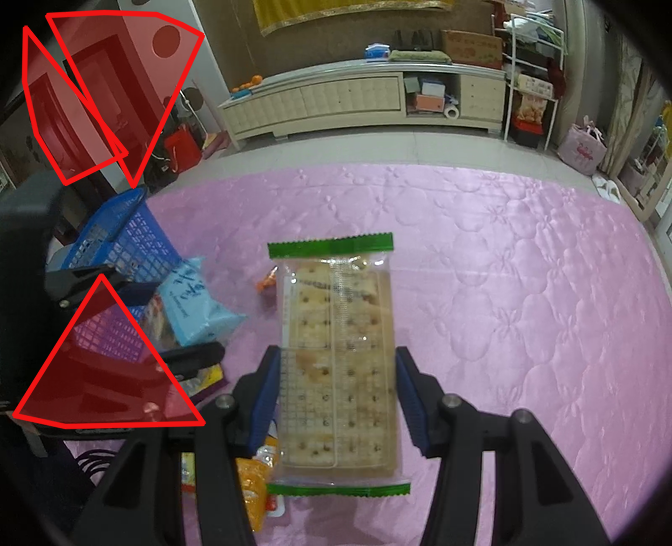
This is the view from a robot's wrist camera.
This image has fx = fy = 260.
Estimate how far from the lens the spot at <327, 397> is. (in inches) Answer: 4.0 inches.
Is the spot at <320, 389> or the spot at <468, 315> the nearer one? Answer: The spot at <320, 389>.
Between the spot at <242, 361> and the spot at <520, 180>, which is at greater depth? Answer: The spot at <520, 180>.
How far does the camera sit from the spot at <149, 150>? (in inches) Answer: 51.3 inches.
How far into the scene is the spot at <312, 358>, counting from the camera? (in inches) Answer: 4.3 inches.
